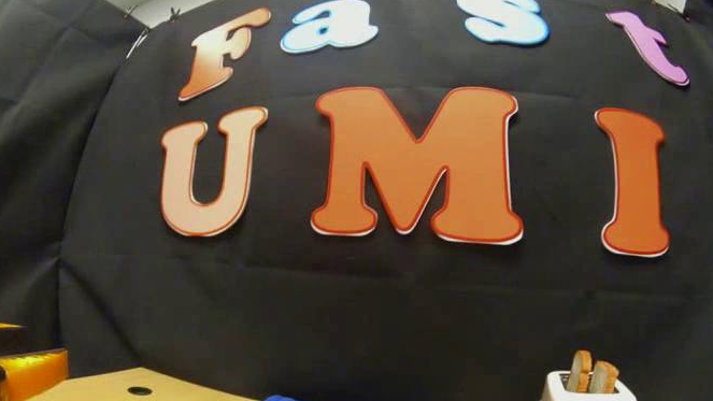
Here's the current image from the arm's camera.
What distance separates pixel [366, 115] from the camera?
Roughly 0.599 metres from the viewpoint.
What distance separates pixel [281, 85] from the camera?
Roughly 0.685 metres from the viewpoint.
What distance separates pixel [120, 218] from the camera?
Roughly 0.706 metres from the viewpoint.
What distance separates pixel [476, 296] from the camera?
Roughly 0.491 metres from the viewpoint.
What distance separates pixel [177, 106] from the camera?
Roughly 0.765 metres from the viewpoint.
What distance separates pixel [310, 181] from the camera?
Roughly 0.594 metres from the viewpoint.
